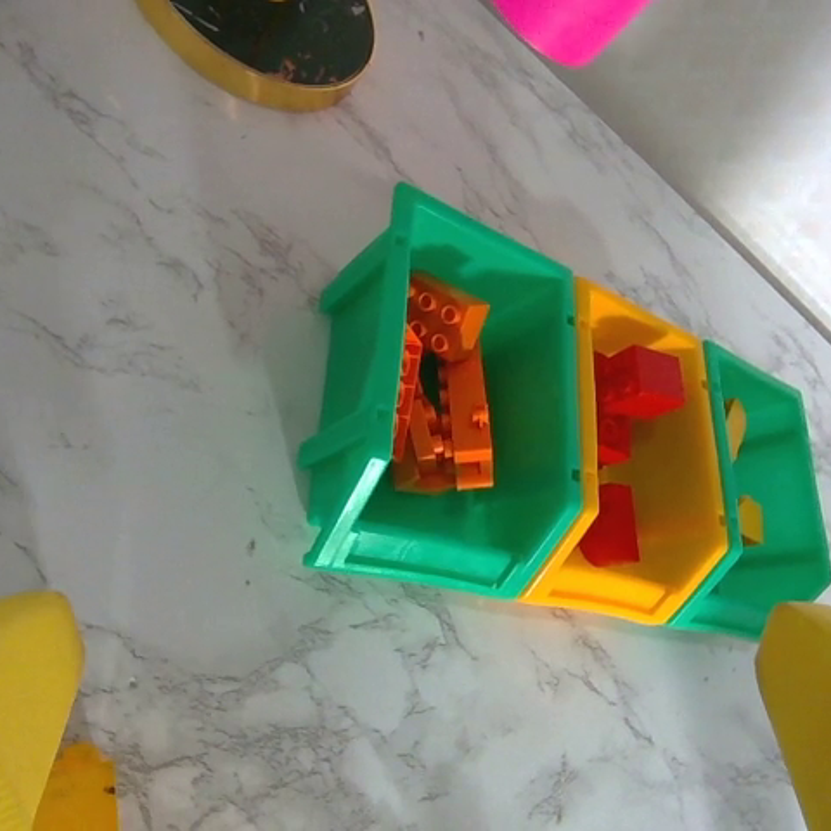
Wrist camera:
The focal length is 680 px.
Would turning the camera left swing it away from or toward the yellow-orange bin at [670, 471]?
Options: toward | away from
away from
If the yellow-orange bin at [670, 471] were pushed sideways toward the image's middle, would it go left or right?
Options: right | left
left
